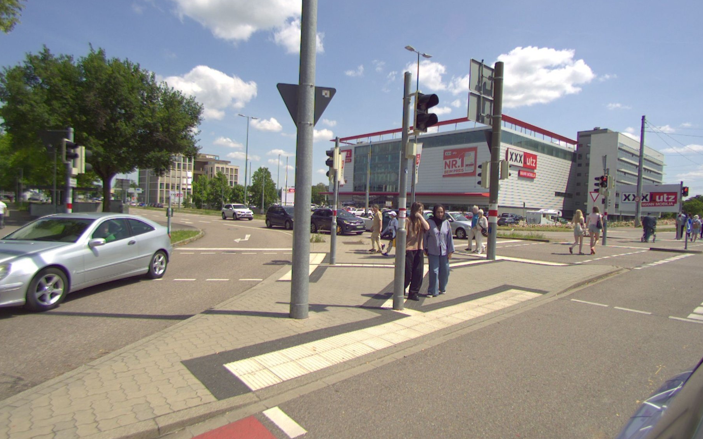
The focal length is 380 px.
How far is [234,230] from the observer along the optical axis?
963 inches

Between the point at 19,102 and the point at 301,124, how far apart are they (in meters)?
26.6

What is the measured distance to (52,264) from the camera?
575cm

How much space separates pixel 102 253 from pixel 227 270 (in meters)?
3.07

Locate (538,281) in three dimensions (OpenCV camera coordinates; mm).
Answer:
(3925, 1247, 8168)

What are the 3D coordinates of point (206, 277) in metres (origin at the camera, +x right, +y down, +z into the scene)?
(-3.17, 1.22, 8.38)

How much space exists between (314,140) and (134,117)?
74.3 feet

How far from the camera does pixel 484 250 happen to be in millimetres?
14674

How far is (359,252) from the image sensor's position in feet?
44.3

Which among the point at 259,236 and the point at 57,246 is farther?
the point at 259,236

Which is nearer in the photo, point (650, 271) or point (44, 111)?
point (650, 271)

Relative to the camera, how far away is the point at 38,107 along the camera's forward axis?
68.0 ft

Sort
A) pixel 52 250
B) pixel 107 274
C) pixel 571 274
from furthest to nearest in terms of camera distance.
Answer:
1. pixel 571 274
2. pixel 107 274
3. pixel 52 250

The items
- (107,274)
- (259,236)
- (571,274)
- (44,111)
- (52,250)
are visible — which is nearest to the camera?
(52,250)

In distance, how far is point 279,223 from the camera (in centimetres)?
2749

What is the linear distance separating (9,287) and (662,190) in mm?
77746

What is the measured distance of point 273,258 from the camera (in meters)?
11.7

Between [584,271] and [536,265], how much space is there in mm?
1452

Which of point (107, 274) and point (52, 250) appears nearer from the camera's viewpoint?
point (52, 250)

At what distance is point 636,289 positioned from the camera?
24.6 feet

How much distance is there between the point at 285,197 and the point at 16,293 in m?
69.6

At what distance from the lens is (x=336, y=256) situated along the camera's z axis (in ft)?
41.2

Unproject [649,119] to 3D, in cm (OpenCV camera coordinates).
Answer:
(3283, -1061, 4271)
